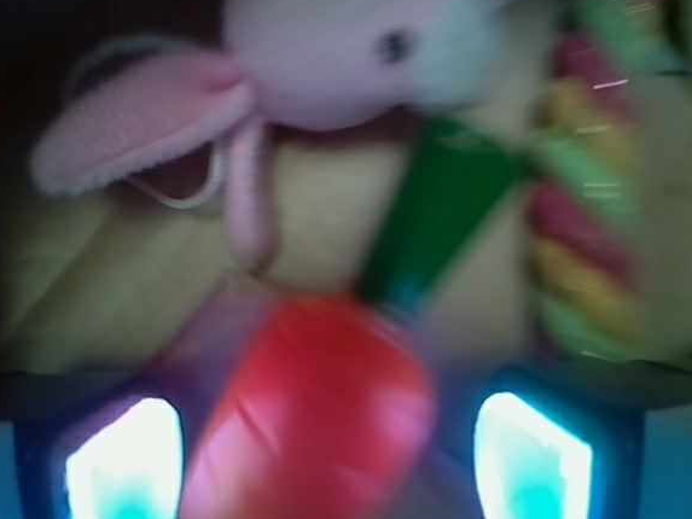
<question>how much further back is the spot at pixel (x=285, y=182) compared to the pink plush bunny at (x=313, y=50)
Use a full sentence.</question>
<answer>From the viewpoint, the spot at pixel (x=285, y=182) is farther than the pink plush bunny at (x=313, y=50) by approximately 2.2 centimetres.</answer>
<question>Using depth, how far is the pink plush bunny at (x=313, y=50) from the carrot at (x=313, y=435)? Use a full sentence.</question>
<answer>The 3D distance between the pink plush bunny at (x=313, y=50) and the carrot at (x=313, y=435) comes to 5.6 centimetres.</answer>
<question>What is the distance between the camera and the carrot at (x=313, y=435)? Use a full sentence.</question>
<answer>The range from the camera to the carrot at (x=313, y=435) is 5.9 centimetres.</answer>
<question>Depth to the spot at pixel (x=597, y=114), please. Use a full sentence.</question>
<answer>The spot at pixel (x=597, y=114) appears at a camera distance of 7.7 centimetres.</answer>
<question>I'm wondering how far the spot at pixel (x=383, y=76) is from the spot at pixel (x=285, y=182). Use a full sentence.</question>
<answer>The straight-line distance between the spot at pixel (x=285, y=182) and the spot at pixel (x=383, y=76) is 2.9 centimetres.</answer>
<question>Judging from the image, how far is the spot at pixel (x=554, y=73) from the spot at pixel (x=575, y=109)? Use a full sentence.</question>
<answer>Measured point to point, the spot at pixel (x=554, y=73) and the spot at pixel (x=575, y=109) are 1.0 centimetres apart.</answer>
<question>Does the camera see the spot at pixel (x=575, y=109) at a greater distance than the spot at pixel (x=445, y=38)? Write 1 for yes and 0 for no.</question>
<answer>1</answer>
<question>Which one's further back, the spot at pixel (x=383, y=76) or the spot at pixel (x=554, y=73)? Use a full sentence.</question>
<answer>Of the two, the spot at pixel (x=383, y=76) and the spot at pixel (x=554, y=73), the farther is the spot at pixel (x=554, y=73).</answer>
